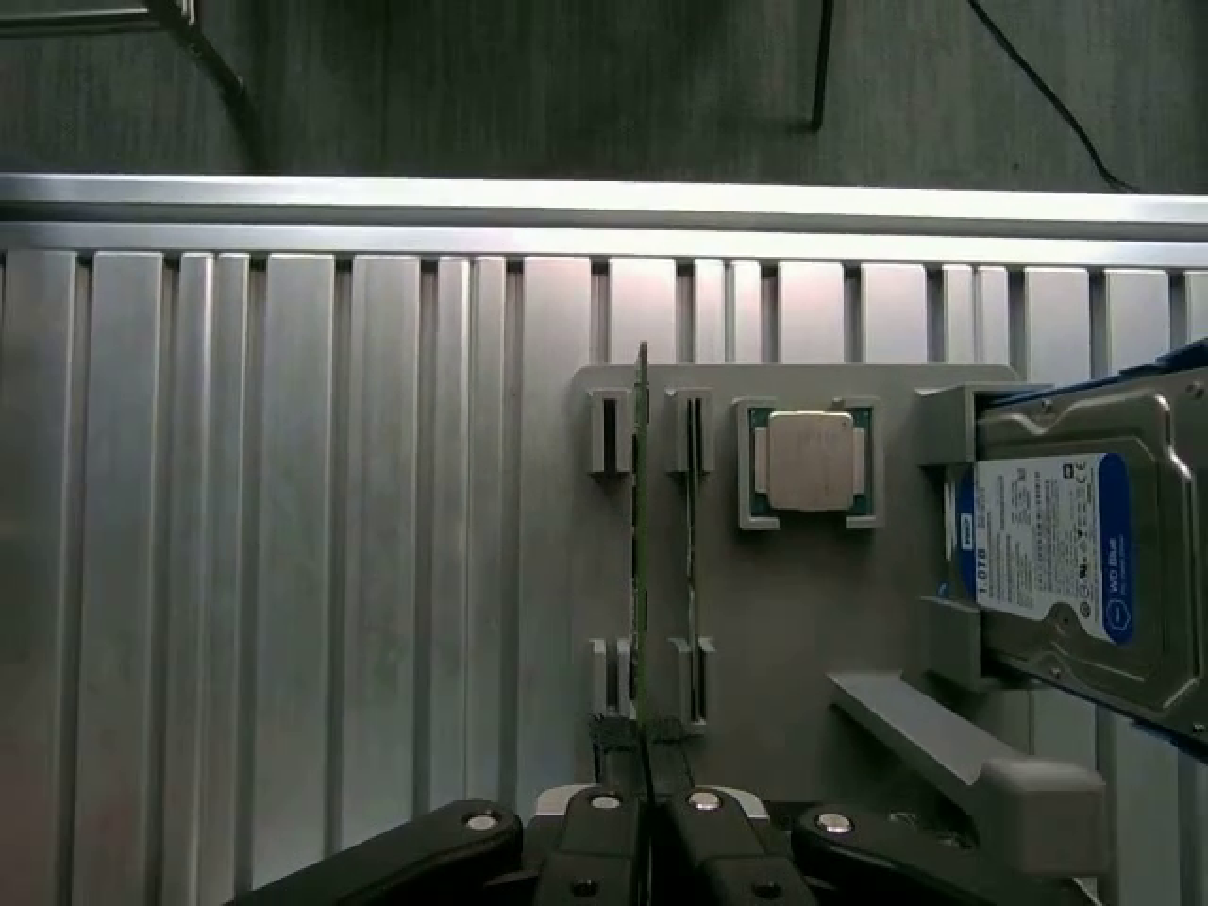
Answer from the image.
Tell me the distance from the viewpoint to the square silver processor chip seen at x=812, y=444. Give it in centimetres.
32
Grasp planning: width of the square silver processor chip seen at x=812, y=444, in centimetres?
4
